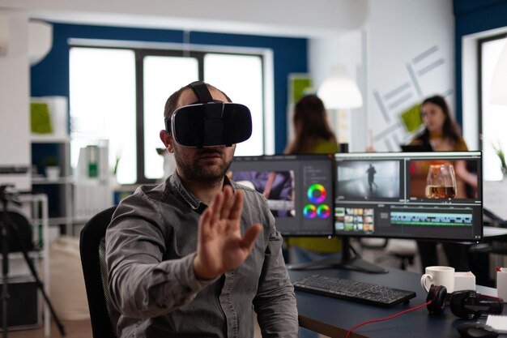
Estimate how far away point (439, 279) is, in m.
1.901
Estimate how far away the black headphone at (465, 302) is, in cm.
172.0
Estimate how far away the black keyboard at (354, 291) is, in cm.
200.8
